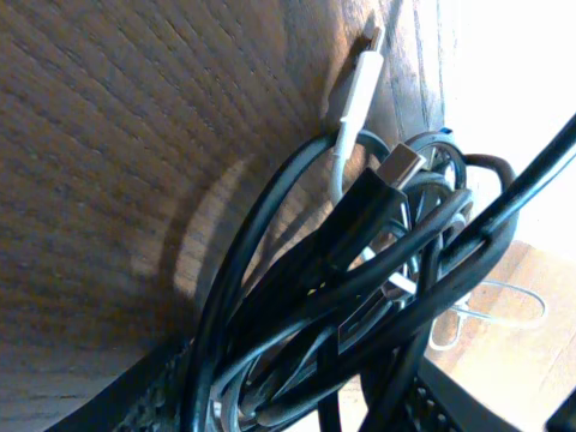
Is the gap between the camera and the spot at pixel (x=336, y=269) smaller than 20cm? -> Yes
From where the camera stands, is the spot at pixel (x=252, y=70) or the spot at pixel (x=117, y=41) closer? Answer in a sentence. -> Looking at the spot at pixel (x=252, y=70) and the spot at pixel (x=117, y=41), what sits nearer the lens is the spot at pixel (x=117, y=41).
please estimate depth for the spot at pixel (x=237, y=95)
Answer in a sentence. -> The camera is separated from the spot at pixel (x=237, y=95) by 7.7cm.
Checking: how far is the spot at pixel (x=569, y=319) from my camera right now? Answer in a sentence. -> Measured from the camera, the spot at pixel (x=569, y=319) is 87.4cm away.
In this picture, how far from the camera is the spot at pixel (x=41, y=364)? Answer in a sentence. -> The distance between the lens and the spot at pixel (x=41, y=364) is 7.0cm.
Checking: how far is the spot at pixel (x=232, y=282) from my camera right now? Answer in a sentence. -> In this image, the depth of the spot at pixel (x=232, y=282) is roughly 8.4cm.
